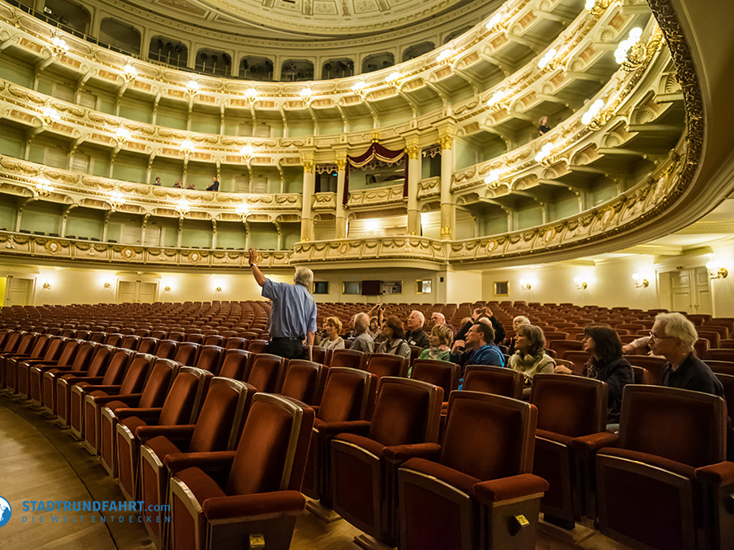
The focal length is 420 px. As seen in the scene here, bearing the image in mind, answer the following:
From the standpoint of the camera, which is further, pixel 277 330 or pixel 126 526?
pixel 277 330

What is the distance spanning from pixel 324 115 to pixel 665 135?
14.7m

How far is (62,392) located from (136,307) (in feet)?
35.0

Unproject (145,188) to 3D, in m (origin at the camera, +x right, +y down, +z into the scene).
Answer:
(-9.57, -3.75, 17.97)

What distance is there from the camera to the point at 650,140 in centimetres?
924

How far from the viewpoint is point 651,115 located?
789 centimetres

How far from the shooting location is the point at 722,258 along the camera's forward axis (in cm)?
916

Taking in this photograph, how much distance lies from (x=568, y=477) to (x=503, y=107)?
1516cm

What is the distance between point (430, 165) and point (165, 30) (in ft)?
46.4

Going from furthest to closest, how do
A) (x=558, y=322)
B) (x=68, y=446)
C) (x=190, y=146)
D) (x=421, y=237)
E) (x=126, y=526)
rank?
(x=190, y=146), (x=421, y=237), (x=558, y=322), (x=68, y=446), (x=126, y=526)

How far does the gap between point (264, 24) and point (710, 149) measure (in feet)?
68.3

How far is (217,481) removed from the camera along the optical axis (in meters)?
1.78

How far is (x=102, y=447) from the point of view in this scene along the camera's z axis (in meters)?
2.57

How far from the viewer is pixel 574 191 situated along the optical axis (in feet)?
45.3

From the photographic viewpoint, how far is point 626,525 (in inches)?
71.0

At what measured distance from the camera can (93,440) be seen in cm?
277

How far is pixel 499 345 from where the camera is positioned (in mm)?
5323

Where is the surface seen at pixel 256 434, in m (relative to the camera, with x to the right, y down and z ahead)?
(-0.42, 0.61, 1.59)

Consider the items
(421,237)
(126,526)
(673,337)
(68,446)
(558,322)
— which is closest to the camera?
(126,526)

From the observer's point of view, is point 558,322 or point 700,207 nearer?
point 700,207

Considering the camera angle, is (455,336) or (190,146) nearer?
(455,336)

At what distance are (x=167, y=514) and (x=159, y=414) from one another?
928 millimetres

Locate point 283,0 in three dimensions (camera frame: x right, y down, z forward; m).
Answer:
(-3.97, -13.03, 19.85)
